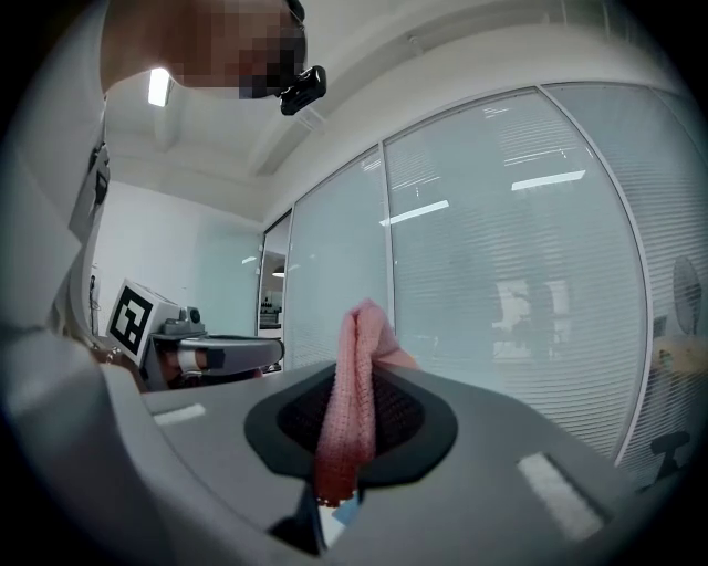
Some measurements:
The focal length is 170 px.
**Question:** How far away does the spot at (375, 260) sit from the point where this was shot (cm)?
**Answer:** 89.5 cm

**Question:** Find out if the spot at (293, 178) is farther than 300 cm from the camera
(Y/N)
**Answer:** N

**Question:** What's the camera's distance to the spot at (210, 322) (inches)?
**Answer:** 64.9 in

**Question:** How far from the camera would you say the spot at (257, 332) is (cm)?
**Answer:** 205.5 cm

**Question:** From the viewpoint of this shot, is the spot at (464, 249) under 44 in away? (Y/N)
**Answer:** Y

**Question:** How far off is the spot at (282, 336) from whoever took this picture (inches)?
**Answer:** 57.4 in

